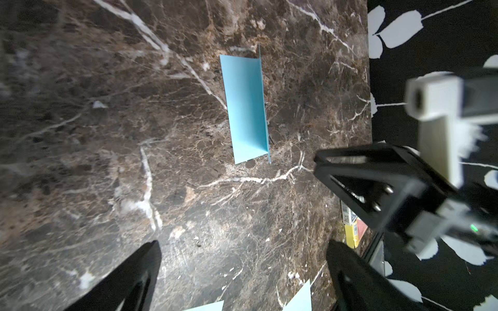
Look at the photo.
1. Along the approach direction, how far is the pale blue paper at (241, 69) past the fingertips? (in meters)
Looks like 0.171 meters.
